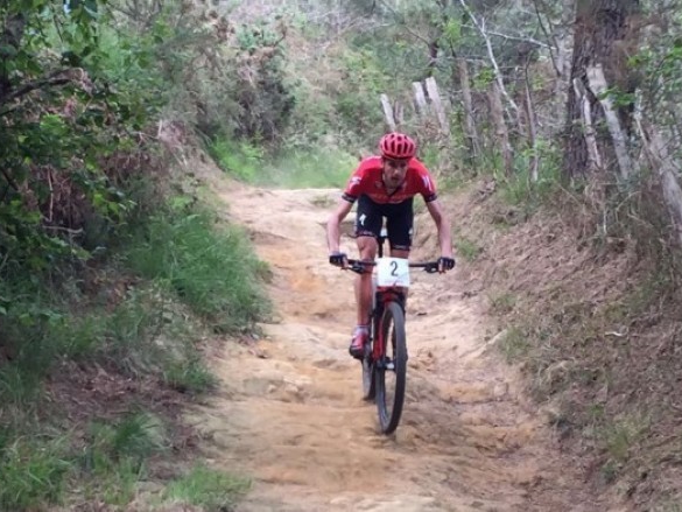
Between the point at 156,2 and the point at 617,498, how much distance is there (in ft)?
24.5

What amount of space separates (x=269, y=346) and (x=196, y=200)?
2.41 metres

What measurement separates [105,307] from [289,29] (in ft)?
58.8

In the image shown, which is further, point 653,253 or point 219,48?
point 219,48

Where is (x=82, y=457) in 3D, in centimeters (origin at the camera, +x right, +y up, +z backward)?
(-114, -89, -415)

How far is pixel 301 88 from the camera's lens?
835 inches

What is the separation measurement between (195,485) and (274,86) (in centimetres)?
1605

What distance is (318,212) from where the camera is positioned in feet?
44.9

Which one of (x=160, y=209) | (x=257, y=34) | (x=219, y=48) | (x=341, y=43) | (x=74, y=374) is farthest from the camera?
(x=341, y=43)

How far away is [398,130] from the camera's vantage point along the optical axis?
55.2ft

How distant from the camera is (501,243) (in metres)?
9.08

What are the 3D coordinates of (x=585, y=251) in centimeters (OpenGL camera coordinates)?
(188, 4, -731)

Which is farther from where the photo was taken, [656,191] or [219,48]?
[219,48]

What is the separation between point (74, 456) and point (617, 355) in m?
3.29

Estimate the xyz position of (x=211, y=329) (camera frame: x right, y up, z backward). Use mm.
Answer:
(-962, -546, -6992)

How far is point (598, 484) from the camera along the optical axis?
4.86 meters

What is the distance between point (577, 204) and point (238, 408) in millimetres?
3574

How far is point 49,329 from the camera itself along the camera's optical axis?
5183 mm

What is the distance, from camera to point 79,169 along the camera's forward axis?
554 centimetres

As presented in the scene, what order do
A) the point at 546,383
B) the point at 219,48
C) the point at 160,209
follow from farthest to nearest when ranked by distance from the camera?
1. the point at 219,48
2. the point at 160,209
3. the point at 546,383

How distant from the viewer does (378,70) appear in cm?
2307

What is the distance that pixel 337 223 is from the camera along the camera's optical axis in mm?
5583
